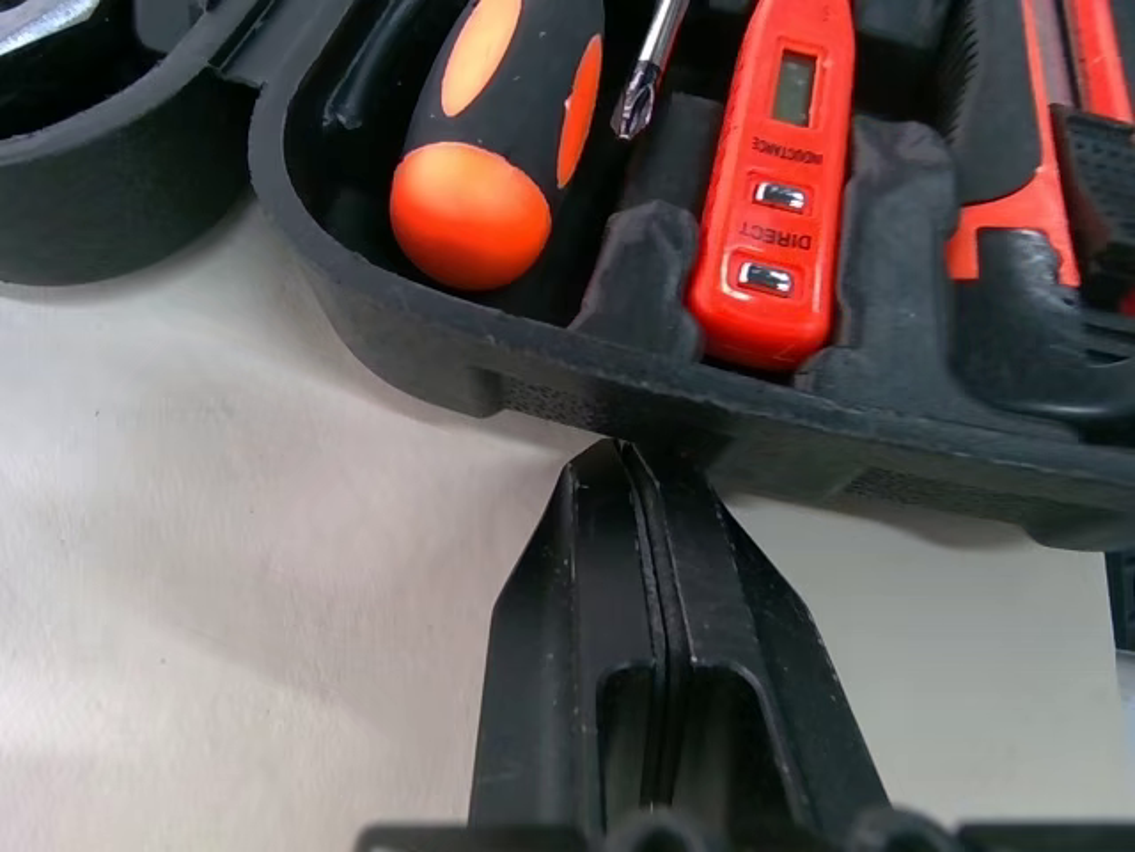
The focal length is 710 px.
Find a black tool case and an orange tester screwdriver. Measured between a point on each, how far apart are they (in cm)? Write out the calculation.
Black tool case: pixel (128, 146), depth ≈ 8.8 cm
Orange tester screwdriver: pixel (506, 107), depth ≈ 8.9 cm
Gap across the image ≈ 4.8 cm
Depth gap = 8.9 − 8.8 = 0.1 cm
Distance = √(gap across the image² + depth gap²) = √(4.8² + 0.1²) = 4.8 cm
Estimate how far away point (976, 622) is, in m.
0.100
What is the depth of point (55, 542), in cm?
9.1
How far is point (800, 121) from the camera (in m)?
0.096
